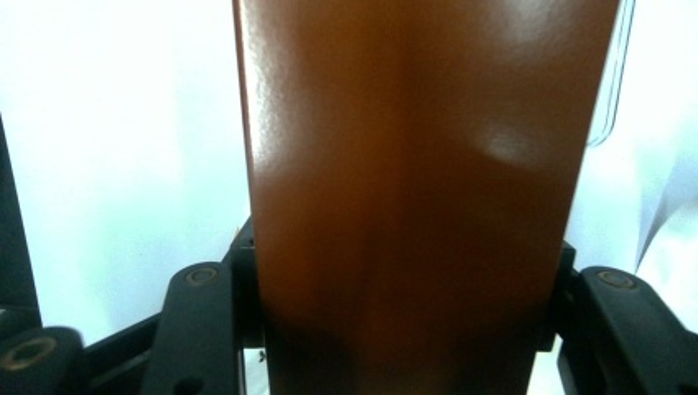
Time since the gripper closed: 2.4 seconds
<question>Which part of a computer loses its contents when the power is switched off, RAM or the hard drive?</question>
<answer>RAM</answer>
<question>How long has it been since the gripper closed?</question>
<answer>2.4 seconds</answer>
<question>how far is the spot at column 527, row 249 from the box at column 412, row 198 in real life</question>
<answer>About 25 millimetres</answer>
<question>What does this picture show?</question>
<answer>A shiny brown object sits between the black fingers of a gripper, with a bright white background behind it.</answer>
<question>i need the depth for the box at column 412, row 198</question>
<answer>About 64 millimetres</answer>
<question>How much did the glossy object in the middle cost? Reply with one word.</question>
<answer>Unknown</answer>
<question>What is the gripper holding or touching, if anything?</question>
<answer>A glossy brown box-like object</answer>
